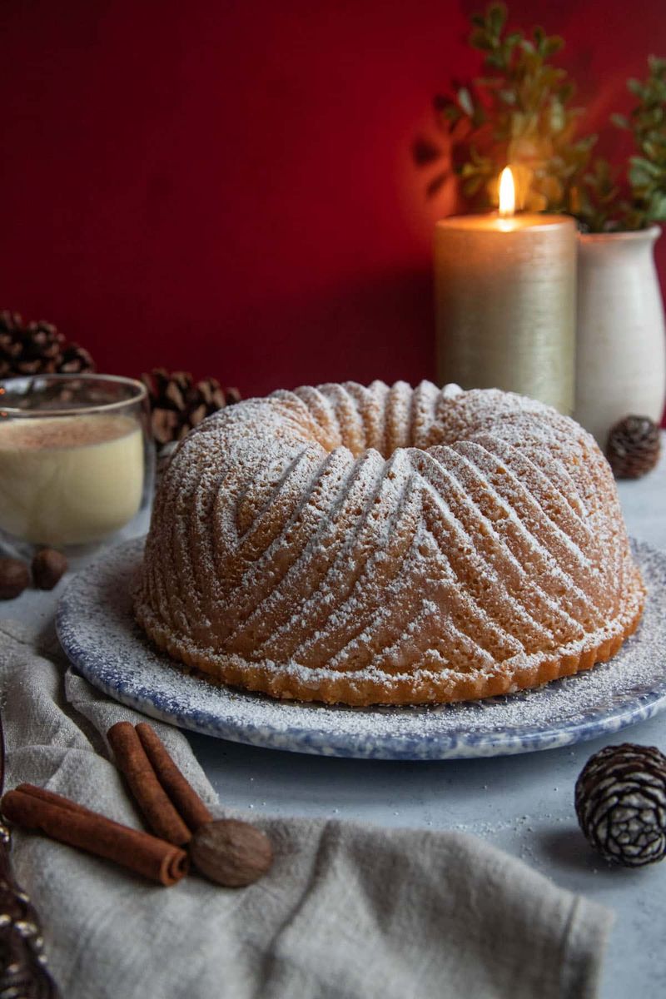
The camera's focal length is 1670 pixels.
**Can you estimate how long the bundt cake is? Tell me briefly.**
It's 19.8 cm long.

**Find the true width of the cinnamon stick seen at (146, 784). Tell me briefly.**
Something like 1.1 cm.

**How wide is the lit pillar candle where the fingers would close on it? Tell me briefly.**
Maybe 8.5 cm.

**Width across the whole nutmeg seen at (231, 852), please. Tell me briefly.**
I'd say 2.3 cm.

